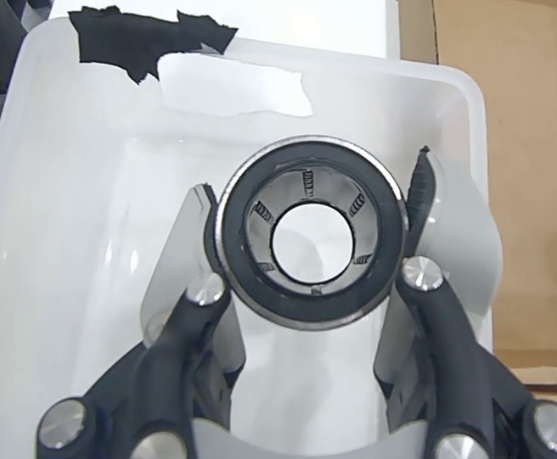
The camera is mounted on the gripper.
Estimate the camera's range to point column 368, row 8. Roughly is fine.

28 centimetres

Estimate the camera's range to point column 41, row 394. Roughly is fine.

23 centimetres

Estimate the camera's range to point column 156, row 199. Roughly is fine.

26 centimetres

